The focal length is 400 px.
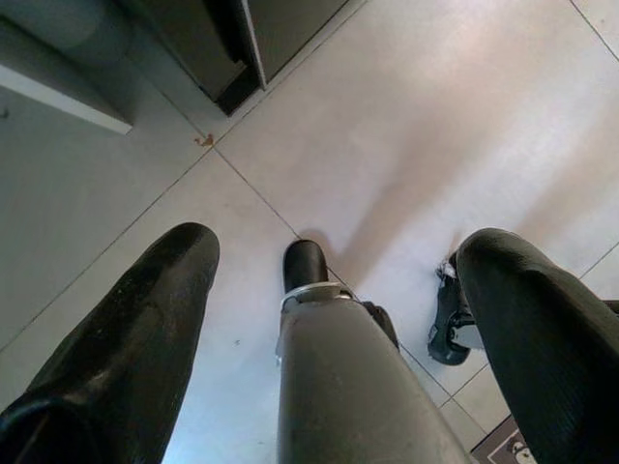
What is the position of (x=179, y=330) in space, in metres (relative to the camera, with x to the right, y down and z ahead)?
(-0.026, 0.019, 0.075)

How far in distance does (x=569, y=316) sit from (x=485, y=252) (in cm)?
2.8

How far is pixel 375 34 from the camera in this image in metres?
0.615

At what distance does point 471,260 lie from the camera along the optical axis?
0.320ft

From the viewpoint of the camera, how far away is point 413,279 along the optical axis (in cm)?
64.1

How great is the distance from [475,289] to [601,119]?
0.726m

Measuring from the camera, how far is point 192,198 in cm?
62.0

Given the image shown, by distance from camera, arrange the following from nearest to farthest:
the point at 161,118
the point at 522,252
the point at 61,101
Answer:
the point at 522,252 → the point at 61,101 → the point at 161,118

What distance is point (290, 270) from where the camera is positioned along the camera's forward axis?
1.976 feet

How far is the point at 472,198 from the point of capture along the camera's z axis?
63.7 centimetres

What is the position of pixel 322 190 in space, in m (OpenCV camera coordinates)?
(0.015, -0.066, 0.626)

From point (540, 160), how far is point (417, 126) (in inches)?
8.36

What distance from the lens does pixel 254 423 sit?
0.647 metres

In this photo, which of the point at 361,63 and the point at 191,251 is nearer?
the point at 191,251

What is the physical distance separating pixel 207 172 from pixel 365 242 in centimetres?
27.4

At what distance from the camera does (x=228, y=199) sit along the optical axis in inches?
24.50

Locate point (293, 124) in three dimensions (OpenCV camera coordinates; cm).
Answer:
(-3.1, -17.0, 61.8)

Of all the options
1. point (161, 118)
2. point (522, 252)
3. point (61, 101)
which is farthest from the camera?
point (161, 118)

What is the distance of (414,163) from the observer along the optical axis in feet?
2.066

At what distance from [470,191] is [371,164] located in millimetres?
168

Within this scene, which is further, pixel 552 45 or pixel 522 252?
pixel 552 45

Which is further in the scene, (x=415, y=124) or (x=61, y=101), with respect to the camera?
(x=415, y=124)

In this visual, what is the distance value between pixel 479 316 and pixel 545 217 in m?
0.653
